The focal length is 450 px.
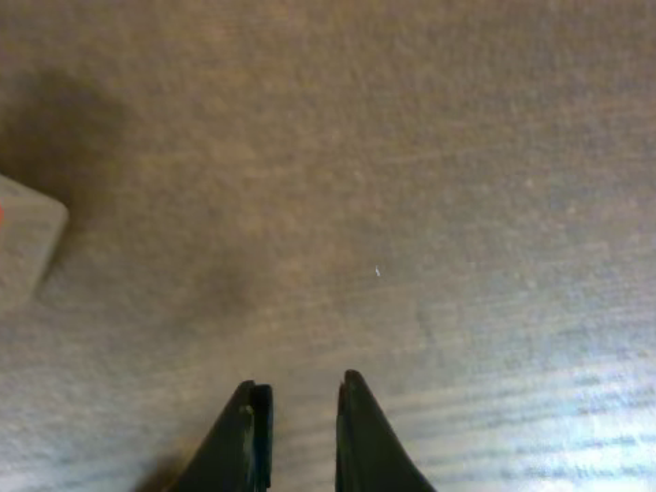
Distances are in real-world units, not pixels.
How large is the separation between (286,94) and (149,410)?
0.098 metres

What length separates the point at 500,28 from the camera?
0.128 m

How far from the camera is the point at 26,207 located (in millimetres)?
99

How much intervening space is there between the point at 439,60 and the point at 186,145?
0.245 feet

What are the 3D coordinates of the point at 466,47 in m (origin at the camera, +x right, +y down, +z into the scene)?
(0.038, -0.056, 0.127)

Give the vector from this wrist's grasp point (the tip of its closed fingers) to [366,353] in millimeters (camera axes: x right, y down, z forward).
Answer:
(20, -3, 34)

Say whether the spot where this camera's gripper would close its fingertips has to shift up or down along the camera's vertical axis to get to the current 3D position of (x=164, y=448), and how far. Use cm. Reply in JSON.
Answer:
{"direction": "down", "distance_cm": 2.5}

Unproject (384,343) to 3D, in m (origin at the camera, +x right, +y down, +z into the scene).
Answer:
(0.016, 0.028, 0.129)

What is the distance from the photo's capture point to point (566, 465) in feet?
0.444

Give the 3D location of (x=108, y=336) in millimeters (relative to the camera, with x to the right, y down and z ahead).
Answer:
(-63, 26, 122)

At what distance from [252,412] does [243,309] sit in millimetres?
51

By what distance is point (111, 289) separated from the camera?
122 millimetres

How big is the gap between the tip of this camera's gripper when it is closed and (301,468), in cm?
4.6

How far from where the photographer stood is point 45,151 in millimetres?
118

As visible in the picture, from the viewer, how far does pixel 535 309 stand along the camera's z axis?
132 millimetres

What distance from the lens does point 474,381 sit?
0.132 meters

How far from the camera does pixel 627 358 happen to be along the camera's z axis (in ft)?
0.444

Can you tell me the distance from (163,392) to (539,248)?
116mm

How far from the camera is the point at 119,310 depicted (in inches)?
4.81

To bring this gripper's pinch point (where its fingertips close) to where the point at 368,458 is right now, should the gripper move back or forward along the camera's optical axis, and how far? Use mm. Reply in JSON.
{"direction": "back", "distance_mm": 34}

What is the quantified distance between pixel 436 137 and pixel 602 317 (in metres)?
0.071

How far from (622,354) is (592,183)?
5.0 centimetres
